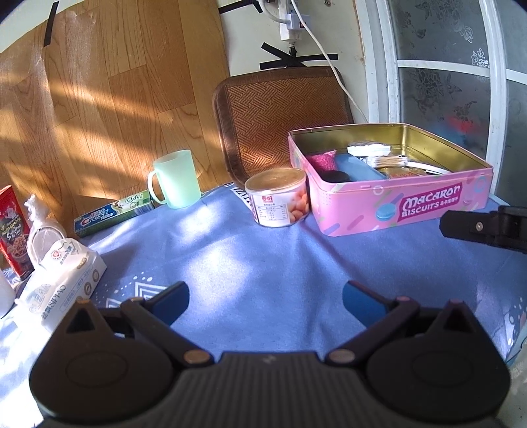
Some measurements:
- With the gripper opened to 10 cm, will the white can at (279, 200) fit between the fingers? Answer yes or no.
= Yes
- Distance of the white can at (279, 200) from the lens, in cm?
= 31.1
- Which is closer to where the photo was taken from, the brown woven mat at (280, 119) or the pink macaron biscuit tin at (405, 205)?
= pink macaron biscuit tin
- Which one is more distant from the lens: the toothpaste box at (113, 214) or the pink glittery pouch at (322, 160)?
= toothpaste box
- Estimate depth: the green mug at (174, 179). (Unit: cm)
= 43.0
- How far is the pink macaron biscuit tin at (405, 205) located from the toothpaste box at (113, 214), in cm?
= 52.3
